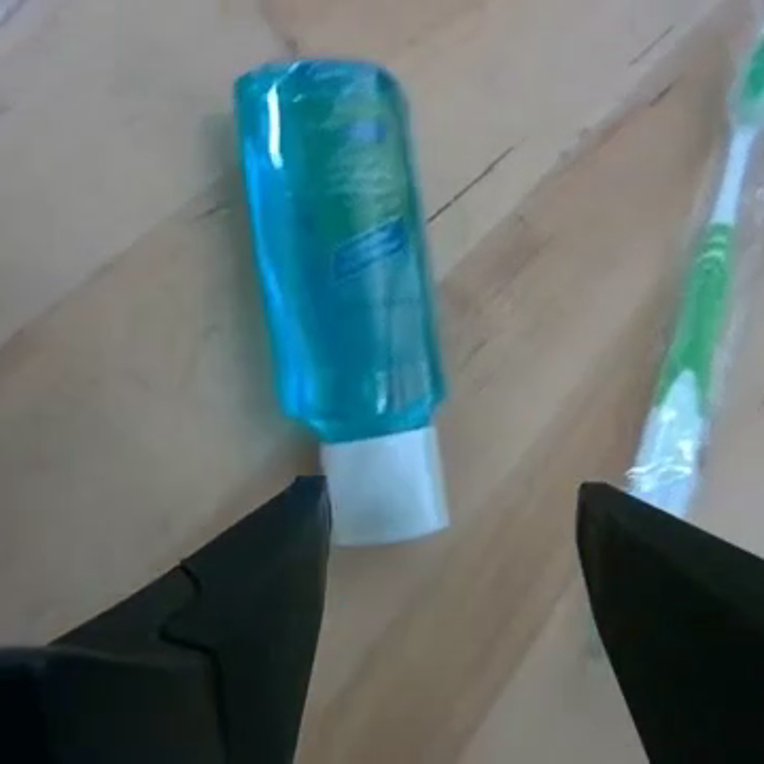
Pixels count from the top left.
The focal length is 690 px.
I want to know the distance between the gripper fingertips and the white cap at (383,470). 0.7 in.
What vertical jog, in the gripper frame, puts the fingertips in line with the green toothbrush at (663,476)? 0.9 in down.
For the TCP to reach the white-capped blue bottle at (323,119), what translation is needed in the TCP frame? 0.9 in left, then 2.3 in up, then 1.4 in forward.
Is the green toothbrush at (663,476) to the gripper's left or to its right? Right.
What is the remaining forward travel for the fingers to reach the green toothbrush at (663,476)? 2.2 in.
